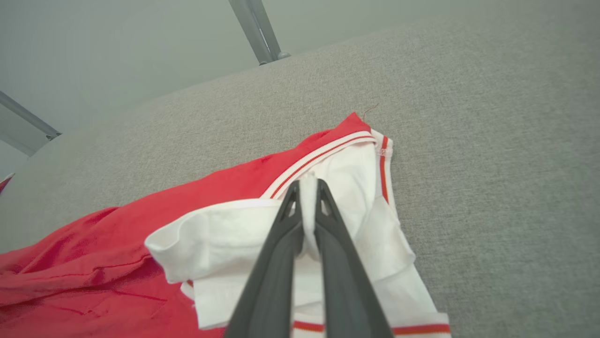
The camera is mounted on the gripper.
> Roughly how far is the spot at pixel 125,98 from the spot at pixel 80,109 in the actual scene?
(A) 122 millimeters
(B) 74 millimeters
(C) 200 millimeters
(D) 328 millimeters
(C)
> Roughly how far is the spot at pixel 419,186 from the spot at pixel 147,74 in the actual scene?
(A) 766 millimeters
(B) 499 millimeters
(A)
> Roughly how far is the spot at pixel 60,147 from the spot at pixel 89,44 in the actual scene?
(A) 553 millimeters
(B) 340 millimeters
(B)
